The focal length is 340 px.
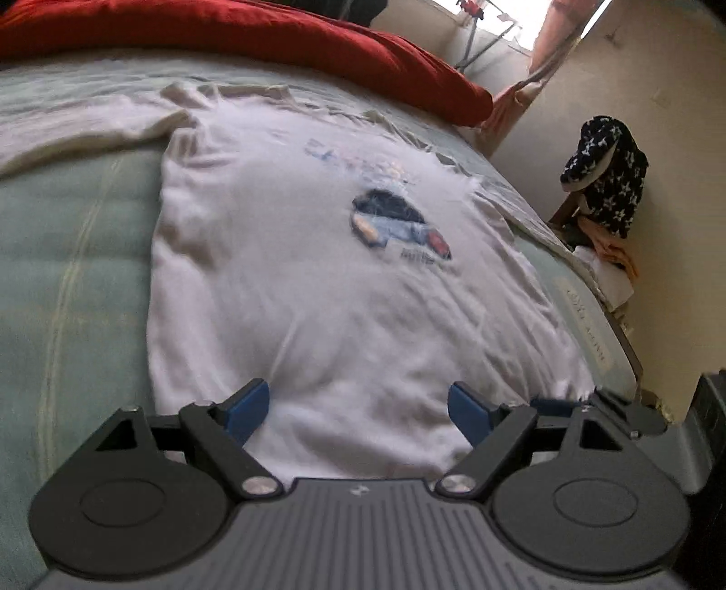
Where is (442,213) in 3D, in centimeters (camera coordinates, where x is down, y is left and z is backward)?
(-10.0, -9.0, -35.1)

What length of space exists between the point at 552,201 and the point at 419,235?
1.543 metres

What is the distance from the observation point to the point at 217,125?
0.271 metres

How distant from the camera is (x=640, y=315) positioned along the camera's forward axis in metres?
1.113

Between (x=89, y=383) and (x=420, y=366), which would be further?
(x=420, y=366)

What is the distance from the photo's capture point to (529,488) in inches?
2.21

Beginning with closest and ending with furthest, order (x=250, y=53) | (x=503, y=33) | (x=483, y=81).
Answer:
1. (x=250, y=53)
2. (x=503, y=33)
3. (x=483, y=81)

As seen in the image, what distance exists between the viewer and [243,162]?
0.802ft

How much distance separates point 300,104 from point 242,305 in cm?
34.4

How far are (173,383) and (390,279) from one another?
0.524 feet

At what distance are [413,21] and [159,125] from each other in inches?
102.45

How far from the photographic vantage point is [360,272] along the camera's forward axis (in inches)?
8.98

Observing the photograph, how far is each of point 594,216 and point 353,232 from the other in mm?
1267

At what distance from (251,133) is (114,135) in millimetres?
133

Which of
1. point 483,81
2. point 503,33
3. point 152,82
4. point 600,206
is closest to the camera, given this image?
point 152,82

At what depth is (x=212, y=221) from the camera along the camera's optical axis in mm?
191

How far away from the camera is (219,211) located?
0.654ft

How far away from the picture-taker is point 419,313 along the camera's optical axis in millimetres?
231

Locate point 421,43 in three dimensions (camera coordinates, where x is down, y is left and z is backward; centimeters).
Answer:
(-203.7, -48.3, -200.4)

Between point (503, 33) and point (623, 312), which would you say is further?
point (503, 33)

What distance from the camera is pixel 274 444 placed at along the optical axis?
0.438 ft

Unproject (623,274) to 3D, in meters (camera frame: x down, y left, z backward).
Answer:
(-0.112, -0.934, -0.923)

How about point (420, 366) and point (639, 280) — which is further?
point (639, 280)
